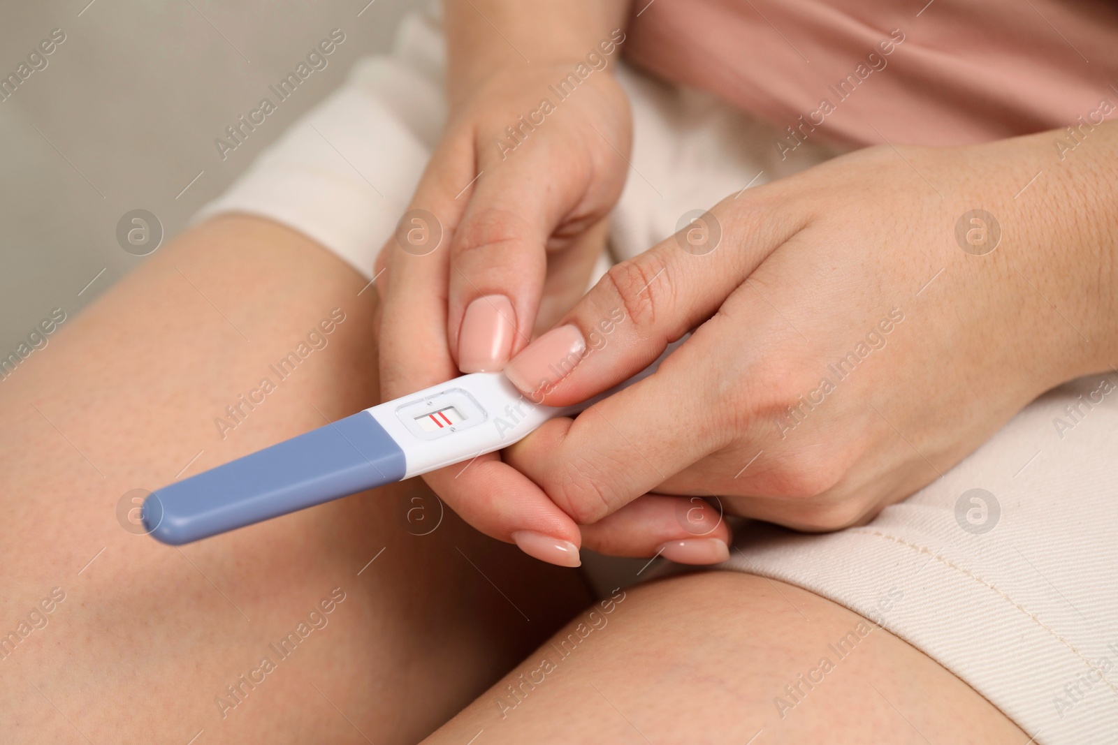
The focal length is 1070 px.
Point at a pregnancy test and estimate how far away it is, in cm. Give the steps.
Pixel: (357, 456)
Endpoints: (147, 523), (674, 344)
Size in the image = sqrt((674 - 147)^2 + (523 - 344)^2) = 557 px
Real size ≈ 11.5 cm
Depth = focal length * real size / size in the image = 1070 * 11.5 / 557 = 22.1 cm
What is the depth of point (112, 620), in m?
0.253
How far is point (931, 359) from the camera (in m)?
0.247
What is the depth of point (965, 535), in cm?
24.3
